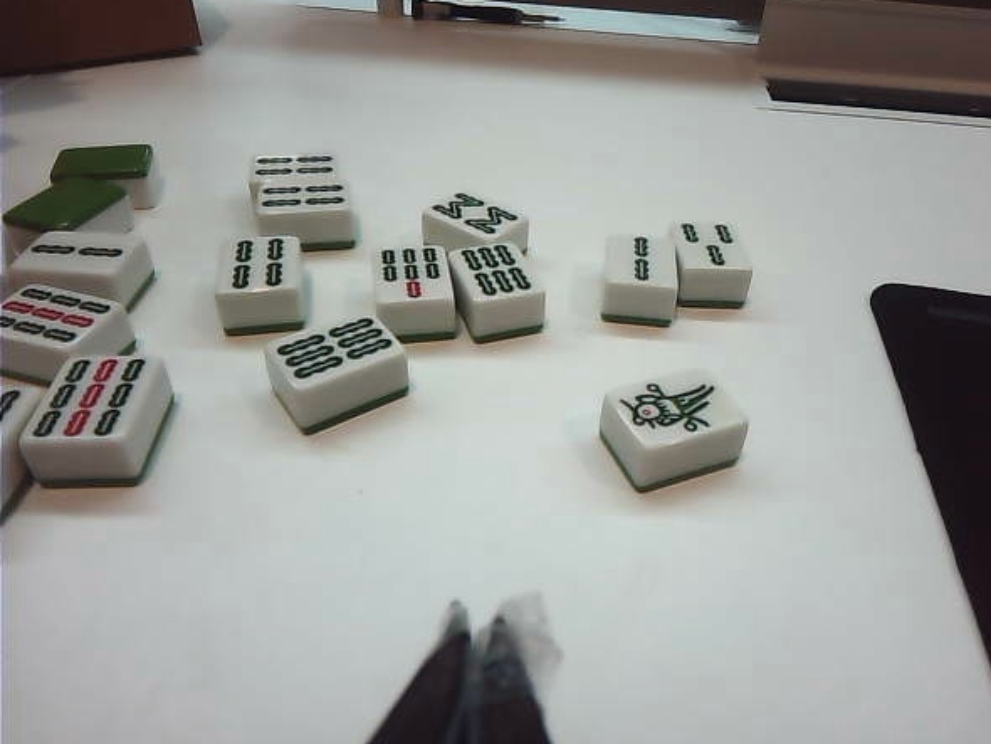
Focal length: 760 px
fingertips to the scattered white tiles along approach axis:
0.17 metres.
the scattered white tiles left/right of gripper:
Left.
